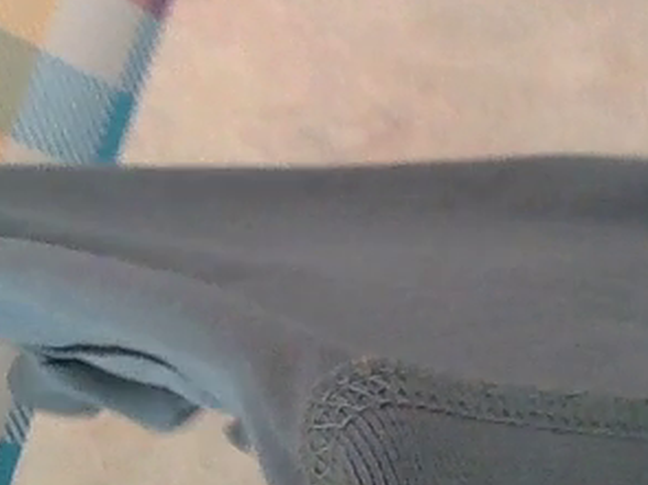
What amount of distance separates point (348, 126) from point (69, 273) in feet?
1.389

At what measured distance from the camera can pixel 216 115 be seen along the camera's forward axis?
703 mm

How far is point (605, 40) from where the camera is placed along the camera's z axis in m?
0.483

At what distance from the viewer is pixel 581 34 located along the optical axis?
494 millimetres

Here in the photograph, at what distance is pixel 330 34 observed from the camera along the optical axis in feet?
2.105

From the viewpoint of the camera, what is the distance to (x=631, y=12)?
0.476 metres

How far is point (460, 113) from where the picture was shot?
0.537 meters

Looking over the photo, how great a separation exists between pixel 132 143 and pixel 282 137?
0.628 ft

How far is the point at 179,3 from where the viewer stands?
796mm

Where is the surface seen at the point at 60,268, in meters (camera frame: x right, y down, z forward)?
(-0.058, 0.006, 0.193)

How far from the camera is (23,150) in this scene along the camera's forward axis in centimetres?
78.2

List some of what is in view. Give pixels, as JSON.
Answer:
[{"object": "shirt", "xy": [539, 277]}]

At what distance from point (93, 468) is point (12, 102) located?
1.086 feet

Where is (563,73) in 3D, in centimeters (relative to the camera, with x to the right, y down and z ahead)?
(13.9, -9.8, 49.4)
